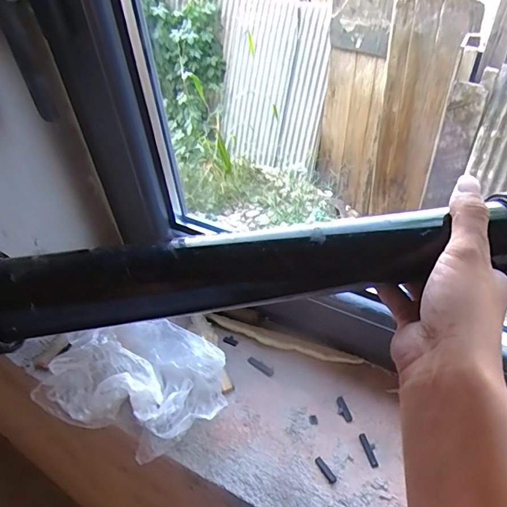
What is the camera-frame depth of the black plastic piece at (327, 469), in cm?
48.8
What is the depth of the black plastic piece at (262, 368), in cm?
59.4
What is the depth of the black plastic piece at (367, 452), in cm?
50.7
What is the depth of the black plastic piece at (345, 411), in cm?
54.2
